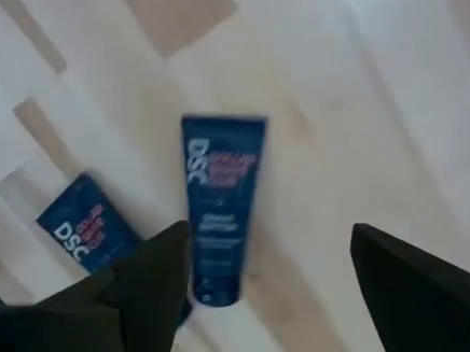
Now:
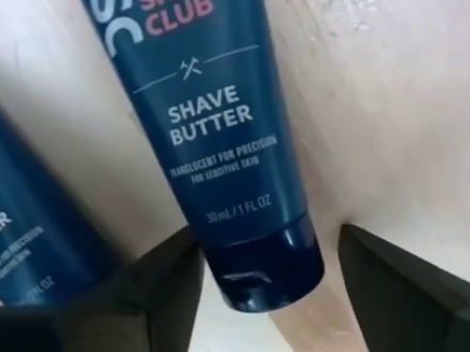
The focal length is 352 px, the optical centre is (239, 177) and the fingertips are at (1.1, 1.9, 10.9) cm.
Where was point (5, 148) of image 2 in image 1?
[126, 235]
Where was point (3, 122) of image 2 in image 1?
[121, 218]
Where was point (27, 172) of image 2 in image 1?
[129, 239]
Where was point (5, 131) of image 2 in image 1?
[121, 222]
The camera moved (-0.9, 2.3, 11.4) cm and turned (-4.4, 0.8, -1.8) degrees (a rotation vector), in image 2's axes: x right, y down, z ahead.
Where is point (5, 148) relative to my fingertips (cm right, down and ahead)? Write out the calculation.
In image 1: (126, 235)
Lens distortion: small
Without the rotation = (126, 235) rotated by (4.4, -0.8, 1.8) degrees = (120, 204)
Shift in x = 120 - 5 = 115 px
Pixels from centre = 120 - 239 = -119 px
Depth = (focal length × move right - pixels from centre × move ahead) / shift = (352 × (-0.9) - (-119) × 11.4) / 115 = (-316.8 - (-1356.6)) / 115 = 1039.8 / 115 = 9.0 cm
Right of the camera = (x - centre x) × depth / focal length = (5 - 239) × 9.0 / 352 = -6.0 cm
Down from the camera = (y - centre y) × depth / focal length = (148 - 177) × 9.0 / 352 = -0.7 cm
From the fingertips = (right, down, depth) - fingertips = (-6.0, -0.7, 9.0) - (1.1, 1.9, 10.9) = (-7.1, -2.6, -1.9) cm
Between the fingers? no
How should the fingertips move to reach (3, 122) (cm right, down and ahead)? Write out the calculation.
In image 1: (121, 218)
Lens distortion: small
Without the rotation = (121, 218) rotated by (4.4, -0.8, 1.8) degrees = (115, 187)
Shift in x = 115 - 3 = 112 px
Pixels from centre = 115 - 239 = -124 px
Depth = (focal length × move right - pixels from centre × move ahead) / shift = (352 × (-0.9) - (-124) × 11.4) / 112 = (-316.8 - (-1413.6)) / 112 = 1096.8 / 112 = 9.8 cm
Right of the camera = (x - centre x) × depth / focal length = (3 - 239) × 9.8 / 352 = -6.6 cm
Down from the camera = (y - centre y) × depth / focal length = (122 - 177) × 9.8 / 352 = -1.5 cm
From the fingertips = (right, down, depth) - fingertips = (-6.6, -1.5, 9.8) - (1.1, 1.9, 10.9) = (-7.7, -3.4, -1.1) cm
Between the fingers? no
